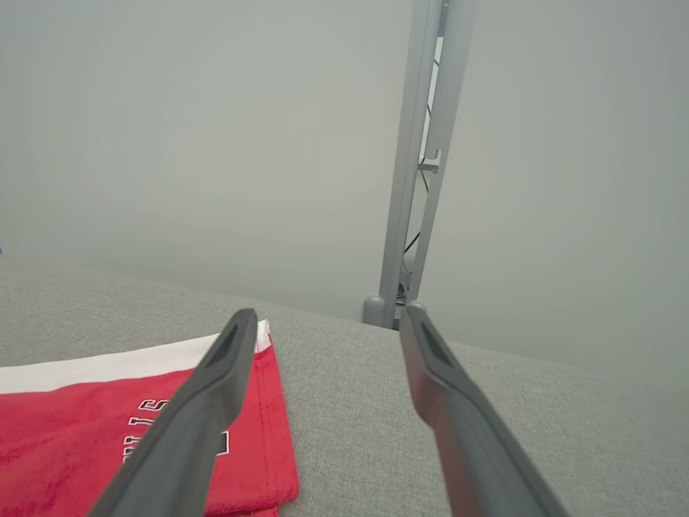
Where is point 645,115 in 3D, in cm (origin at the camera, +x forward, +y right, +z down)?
(45.0, 36.4, -17.2)

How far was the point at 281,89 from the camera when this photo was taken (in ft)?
1.765

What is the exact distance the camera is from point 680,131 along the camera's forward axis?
0.446m

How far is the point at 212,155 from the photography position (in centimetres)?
60.3

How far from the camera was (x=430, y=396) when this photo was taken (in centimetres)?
8.2

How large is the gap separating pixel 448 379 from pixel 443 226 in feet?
1.695

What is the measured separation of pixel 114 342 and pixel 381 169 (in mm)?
420

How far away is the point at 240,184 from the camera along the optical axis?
61.3cm

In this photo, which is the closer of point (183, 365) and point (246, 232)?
point (183, 365)

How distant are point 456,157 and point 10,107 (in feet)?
2.705

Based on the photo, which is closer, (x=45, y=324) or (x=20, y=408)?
(x=20, y=408)

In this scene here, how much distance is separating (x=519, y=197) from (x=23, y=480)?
1.920 feet

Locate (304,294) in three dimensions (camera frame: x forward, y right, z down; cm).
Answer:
(67.1, -7.6, 7.0)

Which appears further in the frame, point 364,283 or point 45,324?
point 364,283

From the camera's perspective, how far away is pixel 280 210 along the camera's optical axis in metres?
0.614

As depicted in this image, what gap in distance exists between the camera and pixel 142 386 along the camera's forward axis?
0.743ft

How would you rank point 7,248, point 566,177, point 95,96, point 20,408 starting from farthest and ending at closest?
point 7,248 > point 95,96 > point 566,177 > point 20,408

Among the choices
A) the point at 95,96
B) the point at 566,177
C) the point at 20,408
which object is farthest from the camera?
the point at 95,96

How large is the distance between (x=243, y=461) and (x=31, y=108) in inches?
31.74

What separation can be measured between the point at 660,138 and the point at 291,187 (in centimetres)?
49.6

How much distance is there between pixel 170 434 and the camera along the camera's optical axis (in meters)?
0.059

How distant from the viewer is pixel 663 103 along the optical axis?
1.444ft

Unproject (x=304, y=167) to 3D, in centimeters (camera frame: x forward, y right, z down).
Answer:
(57.7, -6.4, -14.4)
